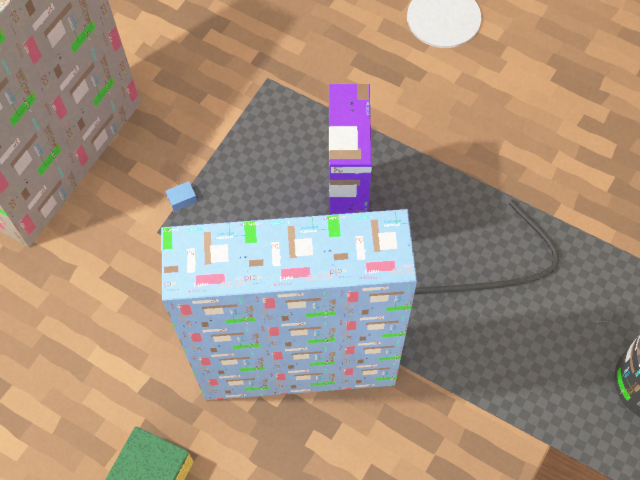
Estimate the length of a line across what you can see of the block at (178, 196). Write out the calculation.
Physical size ≈ 2.7 cm
Edge pixels: (169, 201), (193, 191)
Size in pixels = √((193 - 169)² + (201 - 191)²) = 26 px
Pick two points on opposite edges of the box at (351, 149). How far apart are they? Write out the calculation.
Physical size ≈ 3.6 cm
Edge pixels: (329, 149), (370, 149)
Size in pixels = 370 - 329 = 41 px
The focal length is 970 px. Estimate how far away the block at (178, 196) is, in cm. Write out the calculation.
Distance from the camera = focal length × physical size / size in pixels = 970 × 2.7 / 26 = 100.7 cm
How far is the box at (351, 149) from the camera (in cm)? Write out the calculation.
Distance from the camera = focal length × physical size / size in pixels = 970 × 3.6 / 41 = 85.2 cm
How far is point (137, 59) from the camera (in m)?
1.11
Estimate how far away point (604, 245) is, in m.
1.01
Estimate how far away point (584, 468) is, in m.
1.60
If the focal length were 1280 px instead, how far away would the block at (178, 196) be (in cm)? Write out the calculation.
Distance from the camera = focal length × physical size / size in pixels = 1280 × 2.7 / 26 = 132.9 cm
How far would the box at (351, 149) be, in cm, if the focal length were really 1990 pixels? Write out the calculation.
Distance from the camera = focal length × physical size / size in pixels = 1990 × 3.6 / 41 = 174.7 cm
